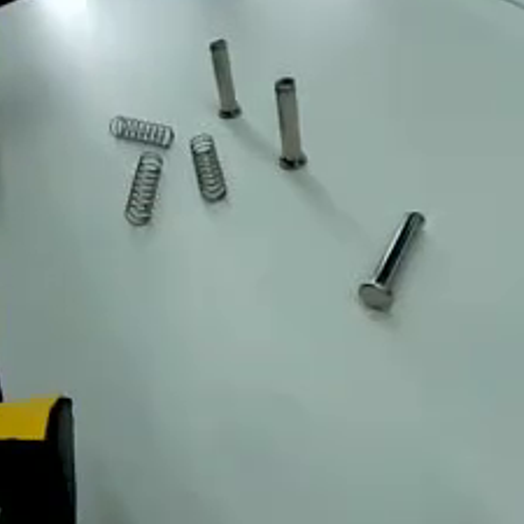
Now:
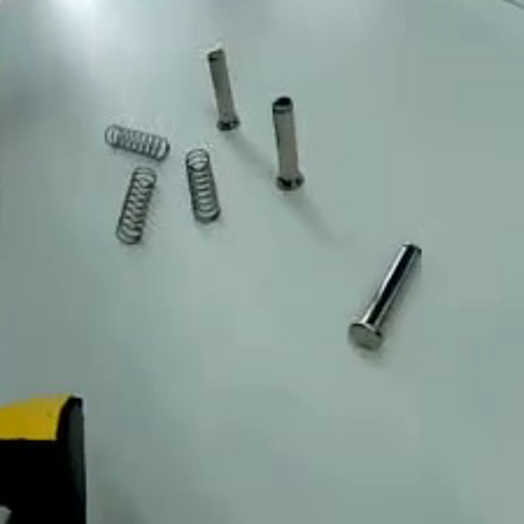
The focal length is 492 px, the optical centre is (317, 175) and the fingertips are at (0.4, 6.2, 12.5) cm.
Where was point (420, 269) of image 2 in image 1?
[425, 235]
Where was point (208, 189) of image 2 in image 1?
[214, 171]
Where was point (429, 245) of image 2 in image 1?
[430, 216]
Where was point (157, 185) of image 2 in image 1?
[163, 169]
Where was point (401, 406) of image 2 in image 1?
[408, 379]
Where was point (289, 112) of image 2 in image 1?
[292, 93]
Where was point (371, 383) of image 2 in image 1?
[377, 353]
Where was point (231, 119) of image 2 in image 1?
[233, 108]
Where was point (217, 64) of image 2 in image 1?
[219, 53]
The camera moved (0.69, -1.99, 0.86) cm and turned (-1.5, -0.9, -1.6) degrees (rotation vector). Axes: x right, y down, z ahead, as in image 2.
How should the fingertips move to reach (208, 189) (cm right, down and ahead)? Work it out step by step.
In image 1: (214, 171)
Lens distortion: small
Corrected for the turn = (214, 171) rotated by (1.5, 0.9, 1.6) degrees = (222, 155)
Shift in y = 155 − 189 = -34 px
Pixels from centre = 155 − 175 = -20 px
Depth = (focal length × move down − pixels from centre × move ahead) ÷ shift = (492 × (-1.99) − (-20) × 0.86) ÷ (-34) = (-979.08 − (-17.2)) ÷ (-34) = -961.88 ÷ (-34) = 28.3 cm
Right of the camera = (x − centre x) × depth ÷ focal length = (208 − 317) × 28.3 ÷ 492 = -6.3 cm
Down from the camera = (y − centre y) × depth ÷ focal length = (189 − 175) × 28.3 ÷ 492 = 0.8 cm
From the fingertips = (right, down, depth) − fingertips = (-6.3, 0.8, 28.3) − (0.4, 6.2, 12.5) = (-6.7, -5.4, 15.8) cm
Would closing now pinch that exact spot? no
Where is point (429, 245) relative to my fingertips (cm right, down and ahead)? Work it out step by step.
In image 1: (430, 216)
Lens distortion: small
Corrected for the turn = (430, 216) rotated by (1.5, 0.9, 1.6) degrees = (437, 206)
Shift in y = 206 − 245 = -39 px
Pixels from centre = 206 − 175 = 31 px
Depth = (focal length × move down − pixels from centre × move ahead) ÷ shift = (492 × (-1.99) − 31 × 0.86) ÷ (-39) = (-979.08 − 26.66) ÷ (-39) = -1005.74 ÷ (-39) = 25.8 cm
Right of the camera ≈ 6.0 cm
Down from the camera ≈ 3.8 cm
From the fingertips = (right, down, depth) − fingertips = (6.0, 3.8, 25.8) − (0.4, 6.2, 12.5) = (5.6, -2.4, 13.3) cm
Would closing now pinch that exact spot? no
